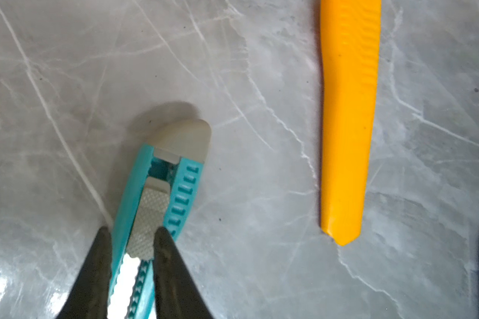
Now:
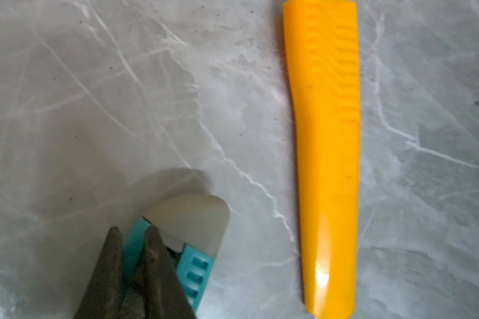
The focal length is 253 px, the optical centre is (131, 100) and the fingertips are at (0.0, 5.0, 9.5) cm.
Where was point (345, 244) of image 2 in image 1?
[356, 181]
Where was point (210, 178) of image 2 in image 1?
[254, 121]
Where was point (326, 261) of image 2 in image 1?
[339, 192]
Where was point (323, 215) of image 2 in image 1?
[340, 157]
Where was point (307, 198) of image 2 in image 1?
[329, 143]
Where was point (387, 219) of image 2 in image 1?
[391, 172]
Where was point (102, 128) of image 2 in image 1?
[175, 72]
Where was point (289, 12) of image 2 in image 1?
out of view
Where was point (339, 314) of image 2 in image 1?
[347, 235]
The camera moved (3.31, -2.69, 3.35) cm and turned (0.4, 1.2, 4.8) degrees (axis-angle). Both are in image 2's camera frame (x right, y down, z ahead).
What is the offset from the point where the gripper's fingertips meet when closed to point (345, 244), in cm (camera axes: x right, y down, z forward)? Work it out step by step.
Same point in image 1: (356, 181)
Lens distortion: small
Without the rotation = (356, 181) rotated by (-0.4, -1.2, -4.8) degrees = (353, 163)
Disparity in y = 163 - 244 = -81 px
Pixels from centre = 163 - 100 = 63 px
Depth = (focal length × move down - pixels from centre × move ahead) / disparity = (253 × (-2.69) - 63 × 3.35) / (-81) = (-680.57 - 211.05) / (-81) = -891.62 / (-81) = 11.0 cm
Right of the camera ≈ 9.3 cm
Down from the camera ≈ 5.9 cm
From the fingertips = (right, down, depth) - fingertips = (9.3, 5.9, 11.0) - (0.0, 5.0, 9.5) = (9.3, 0.9, 1.5) cm
If I closed now, would that point be between the fingertips? no
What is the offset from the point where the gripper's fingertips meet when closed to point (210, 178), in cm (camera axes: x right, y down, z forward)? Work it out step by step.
Same point in image 1: (254, 121)
Lens distortion: small
Without the rotation = (254, 121) rotated by (-0.4, -1.2, -4.8) degrees = (249, 113)
Disparity in y = 113 - 178 = -65 px
Pixels from centre = 113 - 100 = 13 px
Depth = (focal length × move down - pixels from centre × move ahead) / disparity = (253 × (-2.69) - 13 × 3.35) / (-65) = (-680.57 - 43.55) / (-65) = -724.12 / (-65) = 11.1 cm
Right of the camera ≈ 3.5 cm
Down from the camera ≈ 3.3 cm
From the fingertips = (right, down, depth) - fingertips = (3.5, 3.3, 11.1) - (0.0, 5.0, 9.5) = (3.5, -1.7, 1.6) cm
If I closed now, would that point be between the fingertips? no
